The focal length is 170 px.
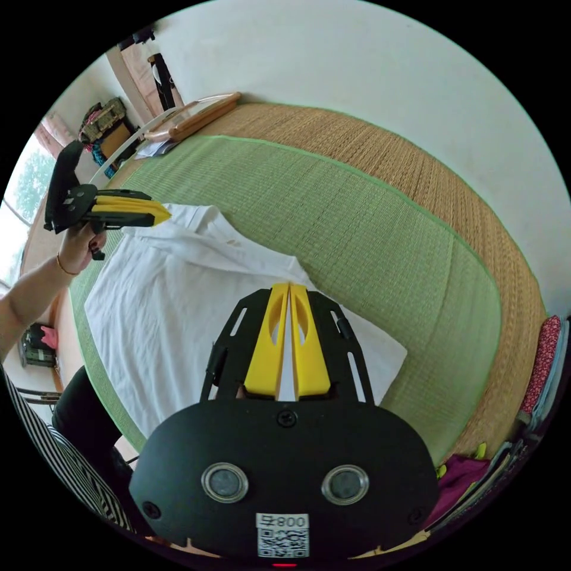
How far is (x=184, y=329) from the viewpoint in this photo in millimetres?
239

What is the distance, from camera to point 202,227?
0.928 ft

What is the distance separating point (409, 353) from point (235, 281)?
29.8 centimetres

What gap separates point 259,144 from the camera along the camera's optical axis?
1.144 ft

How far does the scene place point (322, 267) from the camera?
0.835ft

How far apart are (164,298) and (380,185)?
0.484m

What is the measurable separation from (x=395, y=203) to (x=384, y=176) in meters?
0.083

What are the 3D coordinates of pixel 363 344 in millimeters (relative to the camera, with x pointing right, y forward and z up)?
(106, 214, -78)

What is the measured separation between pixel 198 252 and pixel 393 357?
360 mm

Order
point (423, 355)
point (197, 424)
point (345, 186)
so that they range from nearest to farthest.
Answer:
1. point (197, 424)
2. point (423, 355)
3. point (345, 186)

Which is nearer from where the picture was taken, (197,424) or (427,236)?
(197,424)

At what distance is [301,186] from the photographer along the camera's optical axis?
29.7 cm

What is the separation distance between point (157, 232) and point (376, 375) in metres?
0.488

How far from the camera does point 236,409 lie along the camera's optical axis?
0.046 m

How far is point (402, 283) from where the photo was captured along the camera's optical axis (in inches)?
9.28

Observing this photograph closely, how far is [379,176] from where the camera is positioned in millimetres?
292

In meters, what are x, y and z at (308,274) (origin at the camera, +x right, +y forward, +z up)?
(0.032, 0.253, 0.022)

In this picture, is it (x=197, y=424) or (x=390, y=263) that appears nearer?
(x=197, y=424)

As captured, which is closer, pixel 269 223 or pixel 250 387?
pixel 250 387

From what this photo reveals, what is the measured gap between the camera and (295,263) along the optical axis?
250mm

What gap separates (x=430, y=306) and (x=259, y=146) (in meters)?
0.536

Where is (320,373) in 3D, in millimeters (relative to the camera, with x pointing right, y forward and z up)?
(14, 64, -35)

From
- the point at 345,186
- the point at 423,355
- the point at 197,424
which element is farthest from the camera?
the point at 345,186
